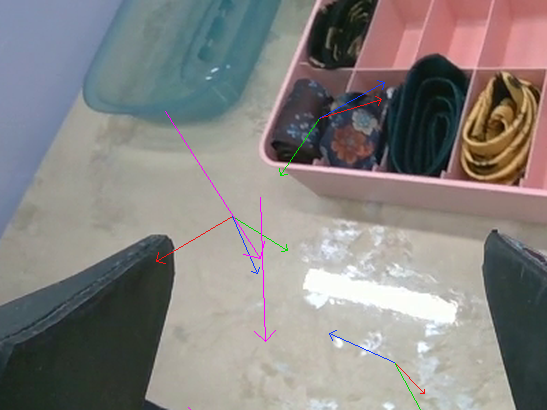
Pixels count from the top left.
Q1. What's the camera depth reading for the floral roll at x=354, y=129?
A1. 0.466 m

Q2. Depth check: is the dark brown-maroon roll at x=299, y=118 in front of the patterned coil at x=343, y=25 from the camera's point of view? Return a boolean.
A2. true

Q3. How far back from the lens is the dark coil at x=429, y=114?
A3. 0.452 m

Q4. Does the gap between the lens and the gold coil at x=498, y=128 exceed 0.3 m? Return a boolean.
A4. true

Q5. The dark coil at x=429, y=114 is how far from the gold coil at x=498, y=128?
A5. 0.062 m

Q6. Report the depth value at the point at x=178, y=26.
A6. 0.813 m

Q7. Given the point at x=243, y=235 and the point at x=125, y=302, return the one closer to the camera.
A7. the point at x=125, y=302

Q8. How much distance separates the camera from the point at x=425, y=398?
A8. 0.421 m

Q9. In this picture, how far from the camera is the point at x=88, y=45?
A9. 0.928 m

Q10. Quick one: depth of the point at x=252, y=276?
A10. 0.560 m

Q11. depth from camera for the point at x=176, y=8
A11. 0.821 m

